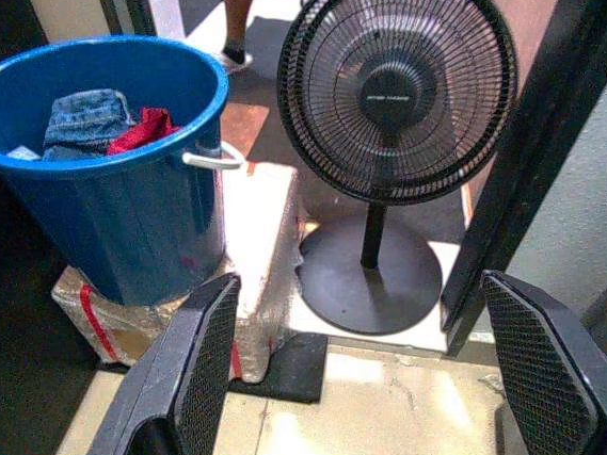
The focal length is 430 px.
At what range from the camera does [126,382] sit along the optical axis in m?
0.076

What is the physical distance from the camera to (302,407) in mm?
817

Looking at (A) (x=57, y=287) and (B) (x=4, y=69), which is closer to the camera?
(B) (x=4, y=69)

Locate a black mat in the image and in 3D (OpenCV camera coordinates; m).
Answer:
(298, 368), at (-0.010, 0.273, 0.844)

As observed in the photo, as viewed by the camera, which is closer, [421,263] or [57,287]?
[57,287]

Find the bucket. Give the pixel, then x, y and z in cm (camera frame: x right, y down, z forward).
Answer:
(123, 232), at (-21.5, 0.7, 52.6)

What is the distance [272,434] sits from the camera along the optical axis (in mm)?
783

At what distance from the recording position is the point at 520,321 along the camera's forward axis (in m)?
0.092

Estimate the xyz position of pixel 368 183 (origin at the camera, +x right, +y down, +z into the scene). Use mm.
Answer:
(106, -70, 711)

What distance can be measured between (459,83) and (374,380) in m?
0.566

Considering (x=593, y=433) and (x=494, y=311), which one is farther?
(x=494, y=311)

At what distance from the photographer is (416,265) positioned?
39.23 inches

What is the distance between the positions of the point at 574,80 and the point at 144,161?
0.470 m

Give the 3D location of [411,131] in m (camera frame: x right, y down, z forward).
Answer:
(0.160, -0.142, 0.646)

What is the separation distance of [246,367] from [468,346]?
421 millimetres

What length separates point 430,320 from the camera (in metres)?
0.905

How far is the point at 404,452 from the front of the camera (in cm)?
76.6

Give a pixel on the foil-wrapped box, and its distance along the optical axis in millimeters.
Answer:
(261, 254), 736 millimeters

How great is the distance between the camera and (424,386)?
846mm

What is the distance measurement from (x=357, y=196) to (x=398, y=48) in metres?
0.234
